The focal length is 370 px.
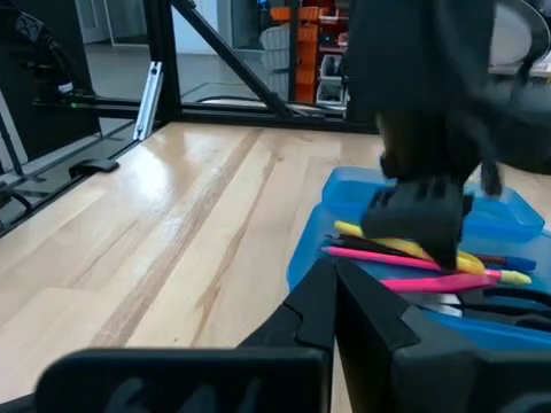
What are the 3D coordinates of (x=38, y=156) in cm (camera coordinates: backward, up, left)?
(-239.3, 31.4, 148.6)

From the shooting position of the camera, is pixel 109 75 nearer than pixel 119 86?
No

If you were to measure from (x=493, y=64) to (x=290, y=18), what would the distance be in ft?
6.491

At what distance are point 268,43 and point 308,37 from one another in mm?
331

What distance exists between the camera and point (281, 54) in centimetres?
233.3

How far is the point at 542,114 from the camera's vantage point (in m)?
0.214

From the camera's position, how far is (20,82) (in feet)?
7.169

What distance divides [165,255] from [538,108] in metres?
0.308

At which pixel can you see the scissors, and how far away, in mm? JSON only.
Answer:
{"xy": [506, 303], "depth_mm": 268}

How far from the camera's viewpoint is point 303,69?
2.249m

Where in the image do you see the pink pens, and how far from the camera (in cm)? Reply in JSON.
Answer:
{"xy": [436, 282], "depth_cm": 28.5}

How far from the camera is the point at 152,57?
25.18 inches

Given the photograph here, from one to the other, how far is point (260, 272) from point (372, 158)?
0.303 meters

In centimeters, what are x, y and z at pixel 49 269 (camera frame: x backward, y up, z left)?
(-32.5, -5.3, 19.2)

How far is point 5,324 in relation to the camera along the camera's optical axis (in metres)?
0.272

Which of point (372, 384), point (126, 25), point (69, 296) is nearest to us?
point (372, 384)

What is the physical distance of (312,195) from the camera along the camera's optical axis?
443 mm

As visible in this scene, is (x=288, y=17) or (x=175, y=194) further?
(x=288, y=17)

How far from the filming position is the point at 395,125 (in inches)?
9.63
